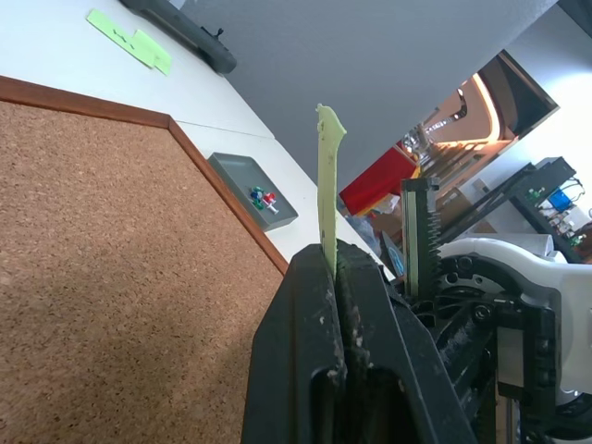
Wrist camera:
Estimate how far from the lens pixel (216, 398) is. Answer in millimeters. 158mm
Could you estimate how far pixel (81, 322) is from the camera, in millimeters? 135mm
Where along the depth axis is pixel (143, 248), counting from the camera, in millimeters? 186mm
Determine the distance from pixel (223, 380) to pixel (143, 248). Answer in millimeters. 77mm
